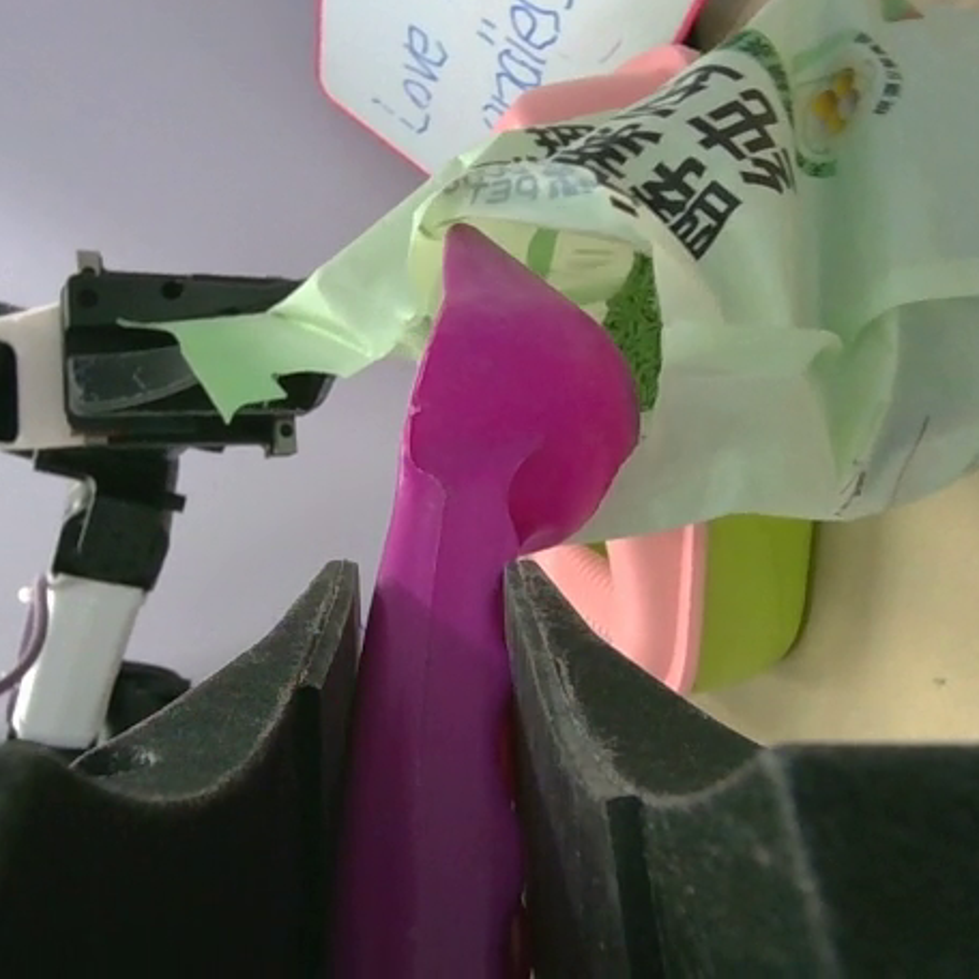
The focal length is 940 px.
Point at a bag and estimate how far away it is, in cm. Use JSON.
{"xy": [945, 228], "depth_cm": 21.9}
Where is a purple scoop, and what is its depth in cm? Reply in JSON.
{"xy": [522, 421], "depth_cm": 18.1}
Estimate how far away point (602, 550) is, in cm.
61.7
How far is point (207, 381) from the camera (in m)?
0.354
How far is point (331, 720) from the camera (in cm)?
9.5
